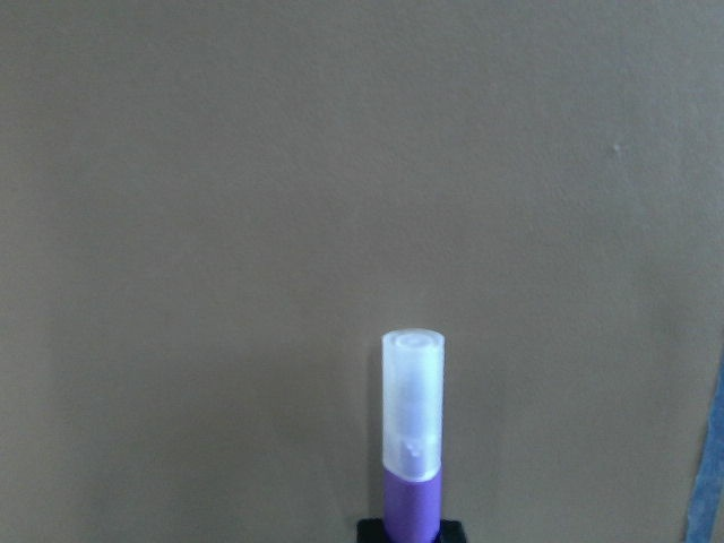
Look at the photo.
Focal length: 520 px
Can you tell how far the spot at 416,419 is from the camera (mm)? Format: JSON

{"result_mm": 139}

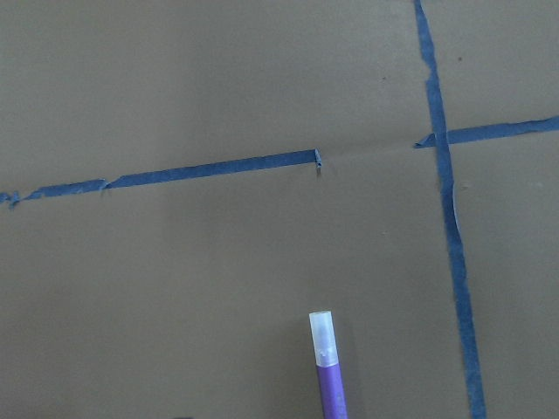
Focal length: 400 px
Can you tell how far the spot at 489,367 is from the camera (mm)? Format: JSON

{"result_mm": 270}

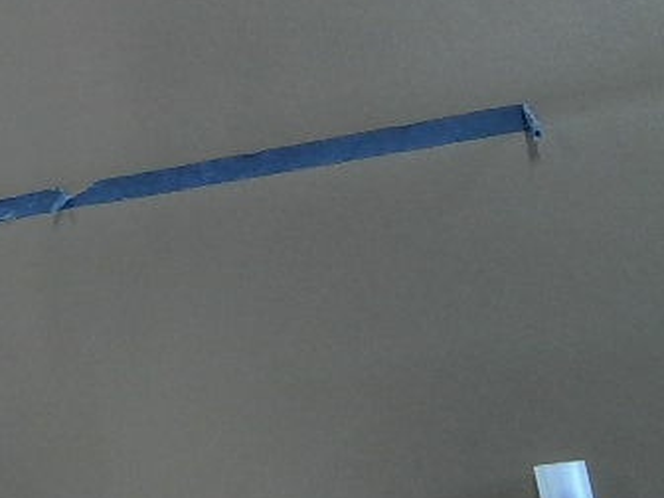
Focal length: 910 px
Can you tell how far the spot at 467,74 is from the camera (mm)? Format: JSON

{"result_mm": 336}

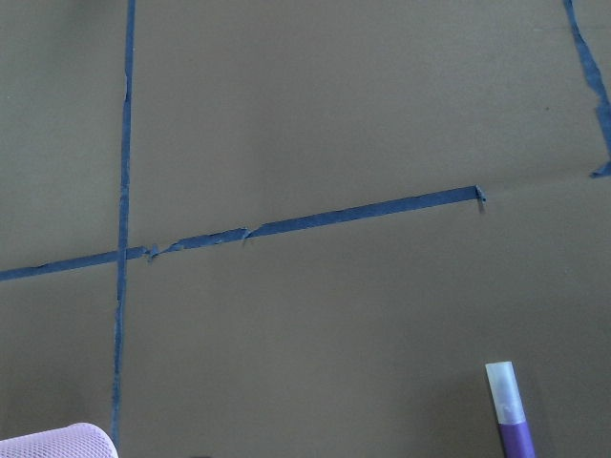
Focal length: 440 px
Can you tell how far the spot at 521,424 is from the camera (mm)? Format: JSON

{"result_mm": 263}

